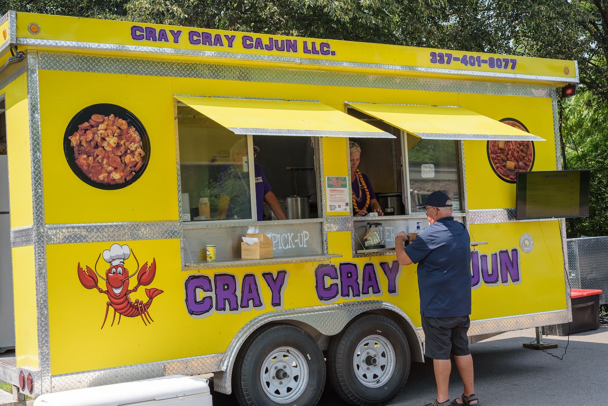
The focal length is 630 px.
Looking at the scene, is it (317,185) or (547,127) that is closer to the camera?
(317,185)

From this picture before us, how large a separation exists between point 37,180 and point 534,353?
6.30 meters

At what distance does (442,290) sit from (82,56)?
3.42 m

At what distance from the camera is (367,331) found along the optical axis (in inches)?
225

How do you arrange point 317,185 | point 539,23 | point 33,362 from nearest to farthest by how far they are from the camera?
point 33,362, point 317,185, point 539,23

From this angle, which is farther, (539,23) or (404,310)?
(539,23)

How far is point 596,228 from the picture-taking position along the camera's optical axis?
49.5 feet

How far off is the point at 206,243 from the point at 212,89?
1.31 meters

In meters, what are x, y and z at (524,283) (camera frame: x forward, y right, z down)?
(6.67, 2.34, 0.86)

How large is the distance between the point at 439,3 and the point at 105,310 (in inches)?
364

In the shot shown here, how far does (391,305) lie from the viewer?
5836 mm

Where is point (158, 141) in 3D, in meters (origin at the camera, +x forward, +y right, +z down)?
(4.99, -1.16, -0.49)

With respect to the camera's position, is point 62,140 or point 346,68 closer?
point 62,140

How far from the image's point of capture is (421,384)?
6617mm

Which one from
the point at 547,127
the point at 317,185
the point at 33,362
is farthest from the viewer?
the point at 547,127

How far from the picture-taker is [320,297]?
5.57 m

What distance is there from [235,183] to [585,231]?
484 inches

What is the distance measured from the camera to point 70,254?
4562 millimetres

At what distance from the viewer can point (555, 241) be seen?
698cm

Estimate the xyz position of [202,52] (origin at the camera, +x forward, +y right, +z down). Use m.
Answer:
(5.19, -0.84, -1.24)

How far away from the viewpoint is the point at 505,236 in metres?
6.64

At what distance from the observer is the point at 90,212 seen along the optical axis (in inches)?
184

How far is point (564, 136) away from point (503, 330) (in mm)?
12344
